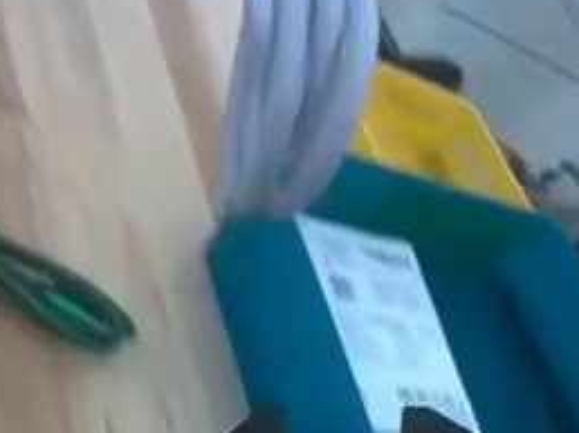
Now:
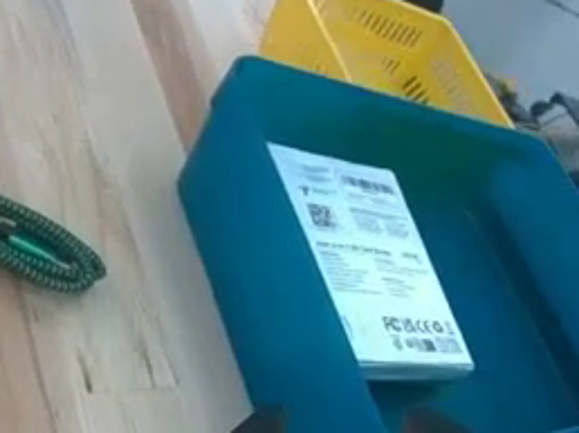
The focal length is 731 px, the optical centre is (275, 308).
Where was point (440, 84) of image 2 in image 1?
[463, 164]
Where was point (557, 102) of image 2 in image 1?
[566, 170]
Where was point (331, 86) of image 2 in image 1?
[357, 164]
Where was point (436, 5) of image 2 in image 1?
[456, 83]
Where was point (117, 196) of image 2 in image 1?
[148, 258]
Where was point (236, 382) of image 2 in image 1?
out of view
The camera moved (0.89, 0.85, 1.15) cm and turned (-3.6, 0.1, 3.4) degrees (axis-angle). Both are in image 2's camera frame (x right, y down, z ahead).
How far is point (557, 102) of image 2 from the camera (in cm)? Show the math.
In image 1: (566, 170)
Lens distortion: small
Without the rotation = (566, 170) rotated by (3.6, -0.1, -3.4) degrees = (559, 105)
Shift in y = 105 - 102 = 3 px, too small to triangulate
Depth by eye ≈ 320.3 cm
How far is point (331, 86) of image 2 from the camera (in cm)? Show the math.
In image 1: (357, 164)
Lens distortion: small
Without the rotation = (357, 164) rotated by (3.6, -0.1, -3.4) degrees = (347, 111)
Shift in y = 111 - 86 = 25 px
Pixels from centre = 111 - 308 = -197 px
Depth = (focal length · move down - pixels from centre · move ahead) / shift = (731 · 0.85 - (-197) · 1.15) / 25 = (621.35 - (-226.55)) / 25 = 847.9 / 25 = 33.9 cm
